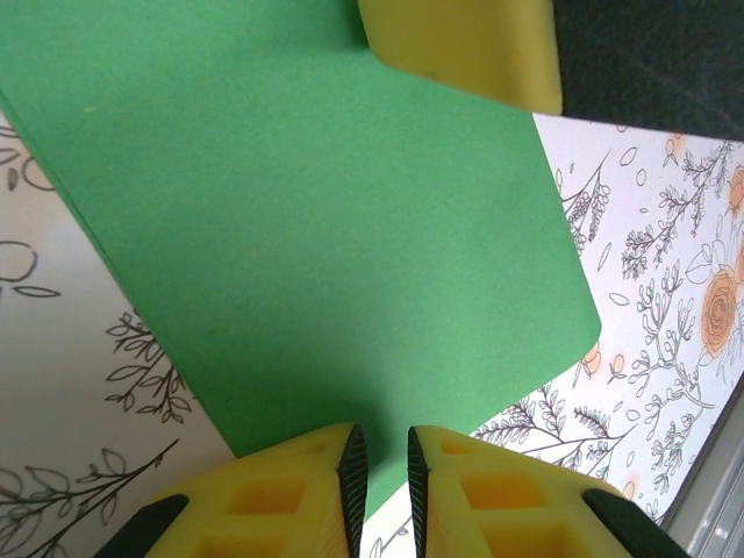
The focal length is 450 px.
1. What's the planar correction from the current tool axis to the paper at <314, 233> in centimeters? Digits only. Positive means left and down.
[+1.3, -4.3]
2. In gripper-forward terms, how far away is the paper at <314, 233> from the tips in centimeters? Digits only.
1.1
